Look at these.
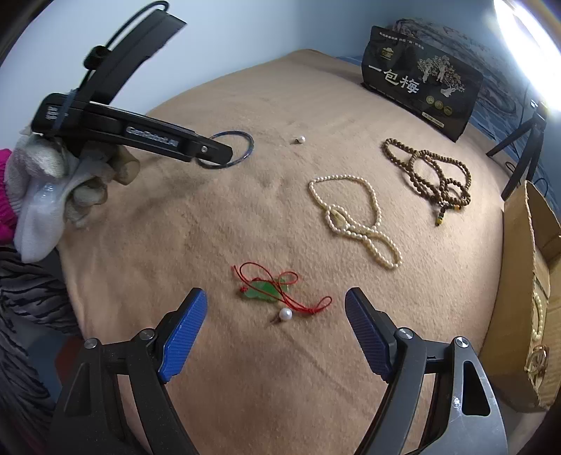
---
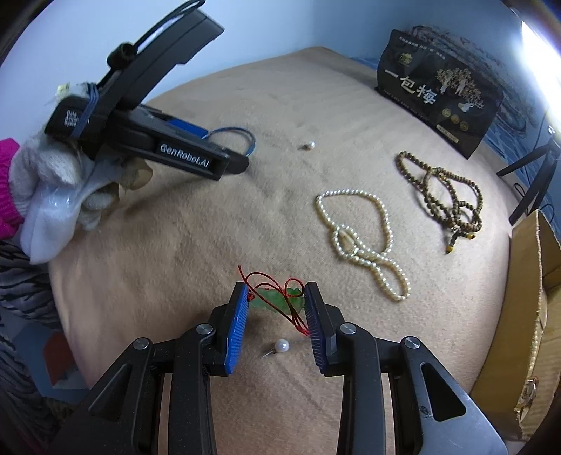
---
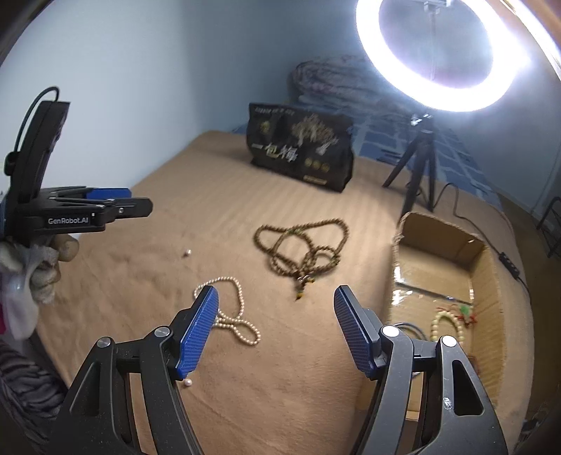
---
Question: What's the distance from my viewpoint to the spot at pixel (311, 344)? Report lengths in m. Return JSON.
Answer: {"estimate_m": 0.213}

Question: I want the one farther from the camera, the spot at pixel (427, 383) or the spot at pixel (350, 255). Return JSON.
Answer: {"estimate": "spot at pixel (350, 255)"}

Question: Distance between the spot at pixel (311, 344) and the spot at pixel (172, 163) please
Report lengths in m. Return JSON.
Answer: {"estimate_m": 0.549}

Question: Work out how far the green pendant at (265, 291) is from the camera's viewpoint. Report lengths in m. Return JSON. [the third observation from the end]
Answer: {"estimate_m": 0.150}

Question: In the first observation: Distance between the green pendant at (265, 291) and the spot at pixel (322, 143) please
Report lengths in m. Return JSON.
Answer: {"estimate_m": 0.179}

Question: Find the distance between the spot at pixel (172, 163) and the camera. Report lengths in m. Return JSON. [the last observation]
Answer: {"estimate_m": 0.524}

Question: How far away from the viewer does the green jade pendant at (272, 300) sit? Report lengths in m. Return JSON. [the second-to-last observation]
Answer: {"estimate_m": 0.119}

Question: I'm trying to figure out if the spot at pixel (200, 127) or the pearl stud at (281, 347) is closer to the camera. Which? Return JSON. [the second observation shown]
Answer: {"estimate": "pearl stud at (281, 347)"}

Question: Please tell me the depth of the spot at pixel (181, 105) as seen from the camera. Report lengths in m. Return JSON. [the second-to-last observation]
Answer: {"estimate_m": 0.272}

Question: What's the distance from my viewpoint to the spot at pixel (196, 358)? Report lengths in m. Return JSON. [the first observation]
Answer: {"estimate_m": 0.127}

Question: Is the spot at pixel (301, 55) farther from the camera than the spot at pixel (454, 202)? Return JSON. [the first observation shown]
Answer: {"estimate": true}

